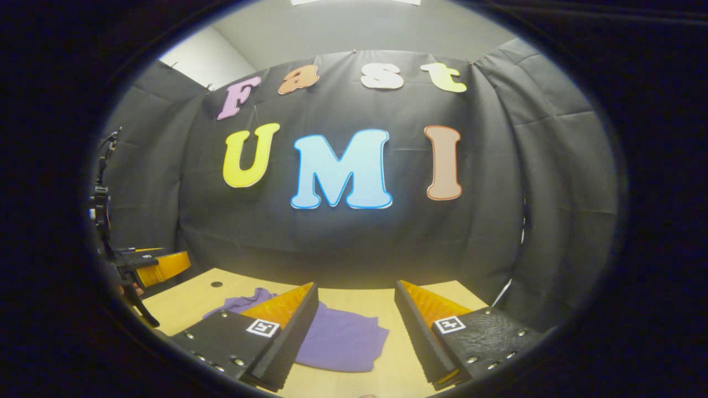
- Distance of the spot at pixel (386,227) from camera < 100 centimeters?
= Yes.
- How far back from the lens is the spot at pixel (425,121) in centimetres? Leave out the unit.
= 57.6
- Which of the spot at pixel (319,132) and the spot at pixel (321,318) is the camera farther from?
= spot at pixel (319,132)
